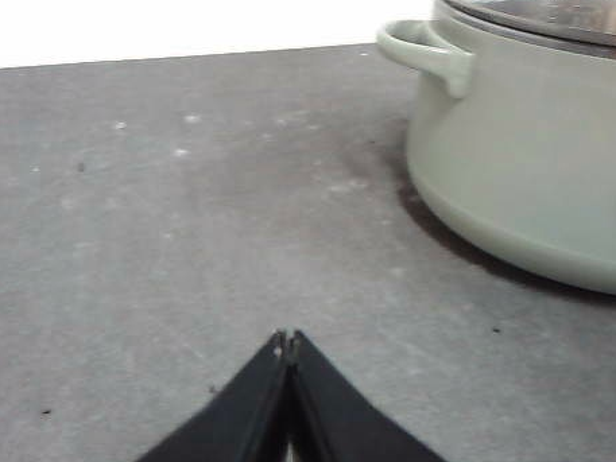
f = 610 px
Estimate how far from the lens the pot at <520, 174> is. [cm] 31.0cm
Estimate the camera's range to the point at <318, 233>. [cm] 39.0cm
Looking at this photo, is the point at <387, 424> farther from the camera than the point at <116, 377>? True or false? False
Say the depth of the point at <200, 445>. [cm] 8.4cm
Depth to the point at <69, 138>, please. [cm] 51.4cm
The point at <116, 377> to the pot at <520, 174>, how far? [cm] 21.9cm
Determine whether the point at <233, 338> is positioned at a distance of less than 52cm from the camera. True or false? True
